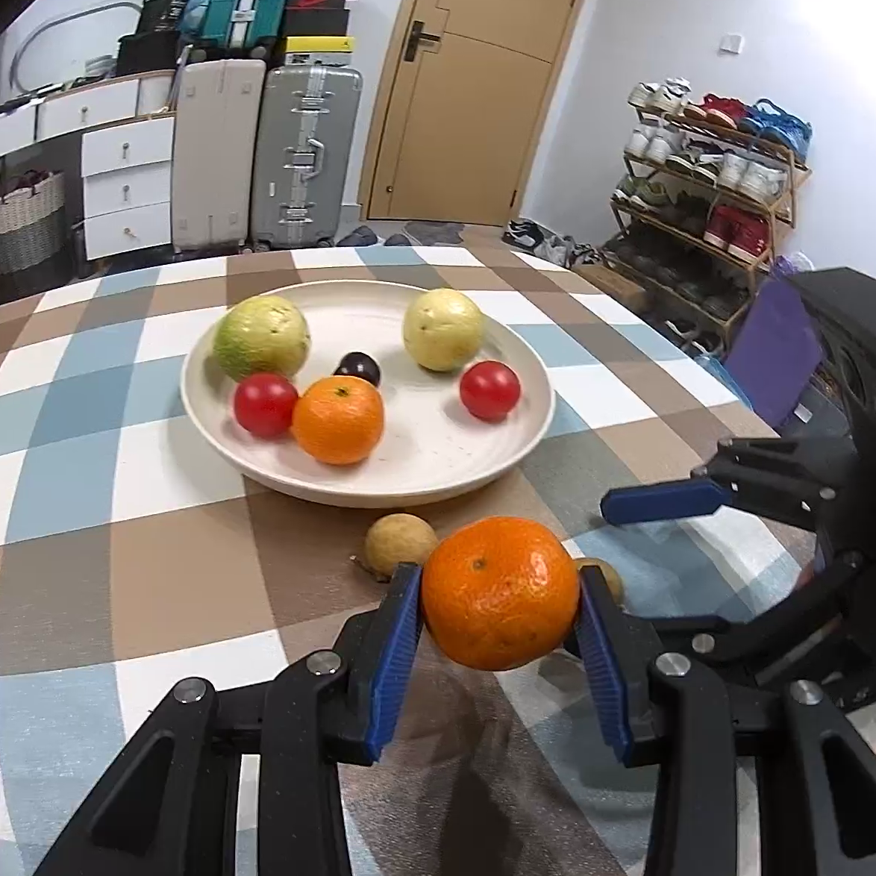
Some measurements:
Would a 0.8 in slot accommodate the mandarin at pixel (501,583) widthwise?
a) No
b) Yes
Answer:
a) No
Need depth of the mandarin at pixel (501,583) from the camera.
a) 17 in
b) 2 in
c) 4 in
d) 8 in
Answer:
c) 4 in
